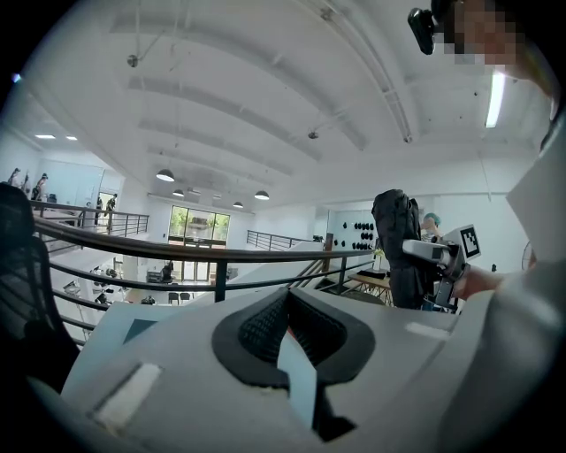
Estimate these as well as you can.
Relative to the camera, the umbrella @ (395, 239) sits at a depth of 0.7 feet.
The spot at pixel (357, 239) has a depth from the camera of 15.3 feet.
The straight-line distance between the umbrella @ (395, 239) and the spot at pixel (332, 187) is 13.7 feet.
Seen from the camera, the spot at pixel (294, 116) lies at a depth of 8.6 feet.
Of the spot at pixel (169, 208) and the spot at pixel (383, 165), the one farther from the camera is the spot at pixel (169, 208).
